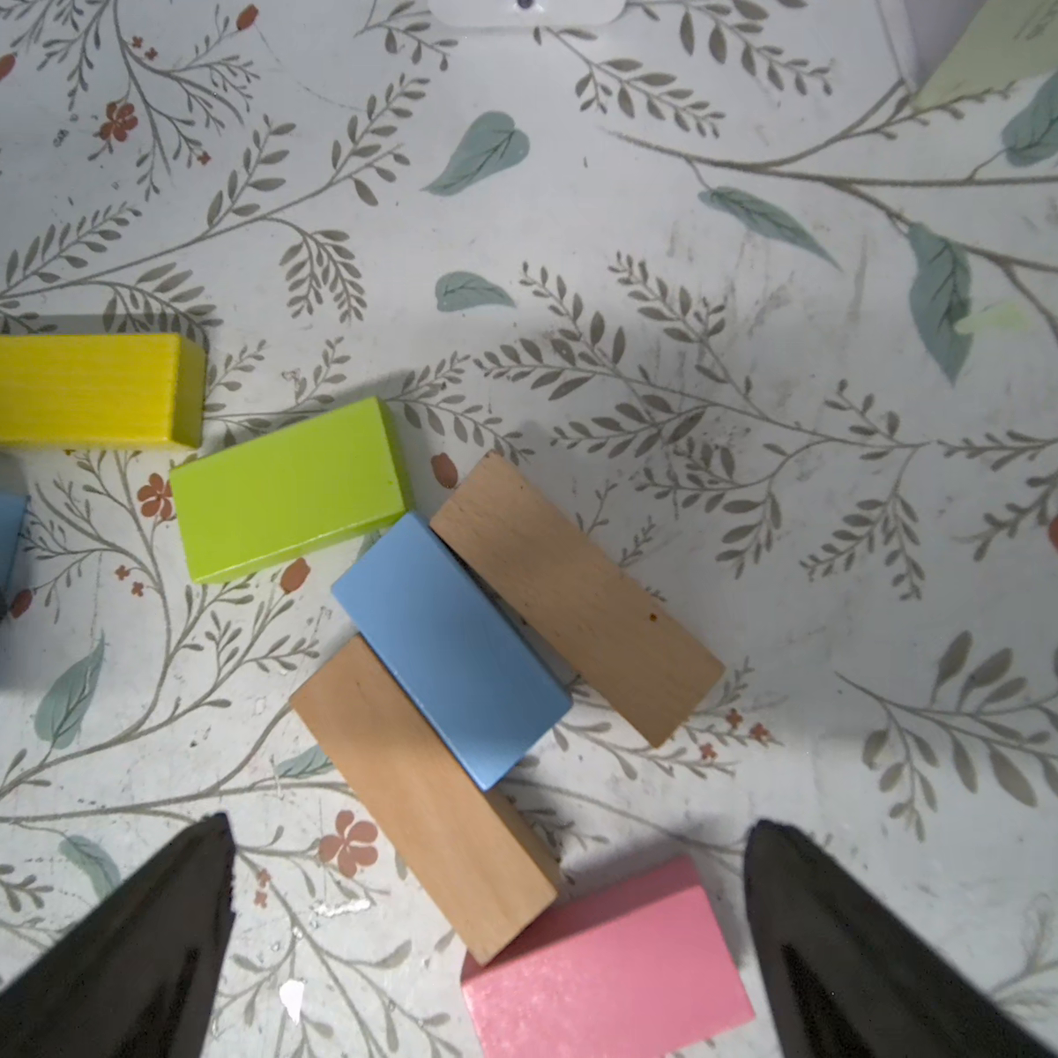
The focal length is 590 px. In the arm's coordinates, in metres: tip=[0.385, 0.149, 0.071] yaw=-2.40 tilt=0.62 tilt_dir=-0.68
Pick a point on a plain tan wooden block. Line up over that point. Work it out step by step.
Plain tan wooden block: at (423, 797)
Going straight down, the gripper lands at: (525, 762)
Offset right in the picture ≈ -0.024 m
Offset up in the picture ≈ -0.005 m
Picture right, in the arm's axes = (cos(yaw), sin(yaw)) = (cos(-2.40), sin(-2.40)) = (-0.737, -0.675)
Picture up, in the arm's axes = (-sin(yaw), cos(yaw)) = (0.675, -0.737)
Move = offset right * picture right + offset up * picture up = -0.024 * (-0.737, -0.675) + (-0.005) * (0.675, -0.737) = (0.014, 0.020) m
Goal = tip + move = (0.385, 0.149) + (0.014, 0.020) = (0.399, 0.169) m
Distance to move = sqrt(0.014^2 + 0.020^2) = 0.024 m
Already lined up (within 0.02 m)? 0.024 >= 0.02, so no
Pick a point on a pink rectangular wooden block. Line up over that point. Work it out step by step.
Pink rectangular wooden block: at (605, 963)
Going straight down, the gripper lands at: (525, 762)
Offset right in the picture ≈ 0.019 m
Offset up in the picture ≈ -0.038 m
Picture right, in the arm's axes = (cos(yaw), sin(yaw)) = (cos(-2.40), sin(-2.40)) = (-0.737, -0.675)
Picture up, in the arm's axes = (-sin(yaw), cos(yaw)) = (0.675, -0.737)
Move = offset right * picture right + offset up * picture up = 0.019 * (-0.737, -0.675) + (-0.038) * (0.675, -0.737) = (-0.040, 0.015) m
Goal = tip + move = (0.385, 0.149) + (-0.040, 0.015) = (0.345, 0.164) m
Distance to move = sqrt((-0.040)^2 + 0.015^2) = 0.043 m
Already lined up (within 0.02 m)? 0.043 >= 0.02, so no
